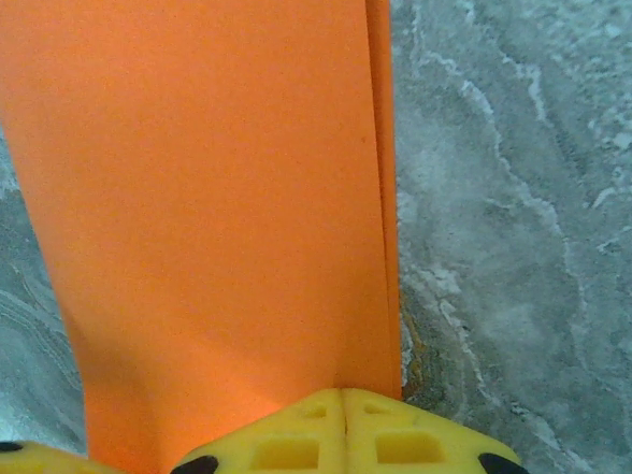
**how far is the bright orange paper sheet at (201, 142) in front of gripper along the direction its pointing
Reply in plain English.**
I'd say 16mm.

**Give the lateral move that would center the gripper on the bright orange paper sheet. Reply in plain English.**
Maybe 30mm left.

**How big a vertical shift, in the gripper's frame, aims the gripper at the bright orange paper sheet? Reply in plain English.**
I'd say 56mm up.

